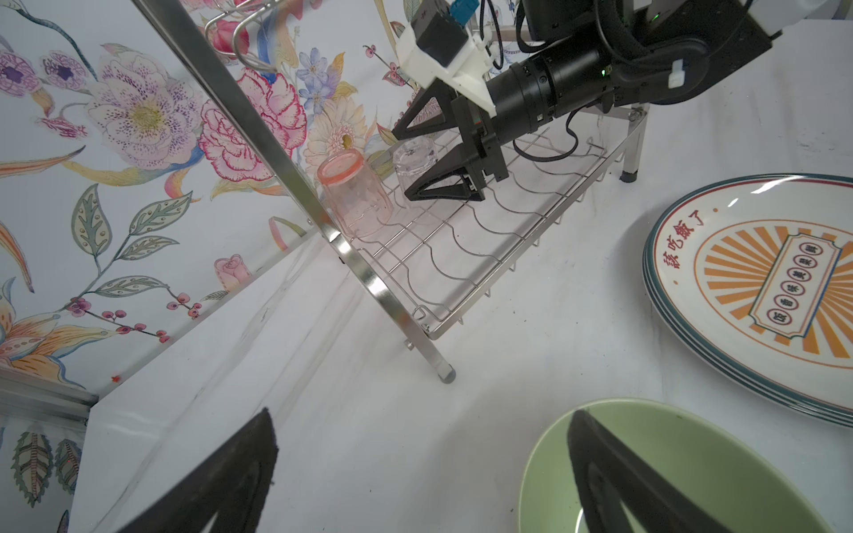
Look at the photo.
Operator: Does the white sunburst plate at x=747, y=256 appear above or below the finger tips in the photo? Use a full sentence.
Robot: In the photo, the white sunburst plate at x=747, y=256 is above the finger tips.
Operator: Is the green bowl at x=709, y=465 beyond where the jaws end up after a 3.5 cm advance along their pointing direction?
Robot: No
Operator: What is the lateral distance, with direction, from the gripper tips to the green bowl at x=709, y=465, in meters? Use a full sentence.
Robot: I need to move sideways to line up with the green bowl at x=709, y=465, and the move is 0.139 m right.
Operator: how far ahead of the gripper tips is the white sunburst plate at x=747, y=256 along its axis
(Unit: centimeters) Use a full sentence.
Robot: Moving straight along its axis, the tool tip reaches the level of the white sunburst plate at x=747, y=256 after 16.2 cm.
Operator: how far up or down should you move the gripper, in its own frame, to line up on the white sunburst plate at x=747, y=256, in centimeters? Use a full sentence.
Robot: The up/down offset of the white sunburst plate at x=747, y=256 from the tool axis, in the gripper frame, is 2.4 cm down.
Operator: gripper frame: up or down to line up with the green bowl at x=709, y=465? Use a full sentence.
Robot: In the gripper frame, pointing straight at the green bowl at x=709, y=465 requires the gripper to move down.
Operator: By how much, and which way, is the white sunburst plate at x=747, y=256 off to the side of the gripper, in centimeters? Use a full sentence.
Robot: The arm's lateral step to align the jaws with the white sunburst plate at x=747, y=256 is 27.8 cm right.
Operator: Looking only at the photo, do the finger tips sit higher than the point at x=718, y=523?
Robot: Yes.
